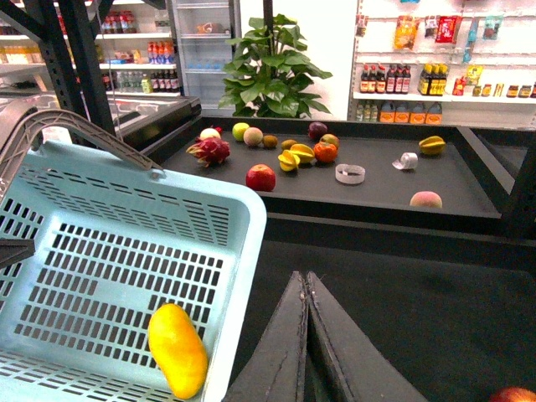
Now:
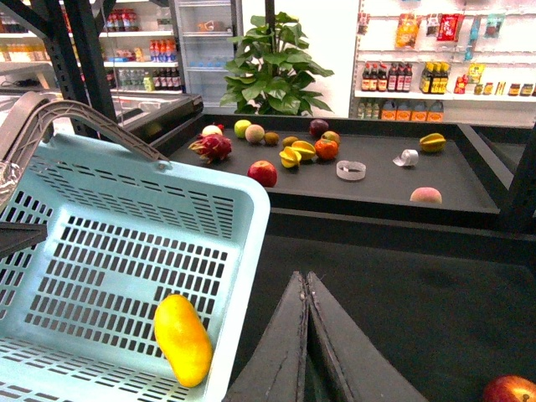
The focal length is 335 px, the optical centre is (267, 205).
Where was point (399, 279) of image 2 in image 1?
[399, 285]
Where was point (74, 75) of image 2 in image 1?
[69, 78]
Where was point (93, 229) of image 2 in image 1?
[85, 236]
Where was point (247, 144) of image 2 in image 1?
[245, 147]
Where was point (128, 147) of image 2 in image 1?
[120, 156]
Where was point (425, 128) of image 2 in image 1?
[425, 131]
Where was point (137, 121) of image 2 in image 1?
[134, 124]
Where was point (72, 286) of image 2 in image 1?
[64, 296]
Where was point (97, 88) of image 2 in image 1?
[92, 92]
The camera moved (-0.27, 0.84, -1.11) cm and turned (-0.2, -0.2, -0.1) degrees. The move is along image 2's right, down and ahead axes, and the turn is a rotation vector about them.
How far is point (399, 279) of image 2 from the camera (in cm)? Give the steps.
Same point in image 1: (399, 285)
Lens distortion: small
Corrected for the turn = (399, 285) rotated by (0.2, 0.2, 0.1) degrees = (400, 284)
Shift in y = 284 - 279 = 5 px, too small to triangulate
Estimated depth: about 70.5 cm
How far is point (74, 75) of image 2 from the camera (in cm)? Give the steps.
Same point in image 1: (69, 78)
Lens distortion: small
Corrected for the turn = (69, 78) rotated by (0.2, 0.2, 0.1) degrees = (71, 77)
Shift in x = 71 - 74 = -3 px, too small to triangulate
Estimated depth: about 83.9 cm
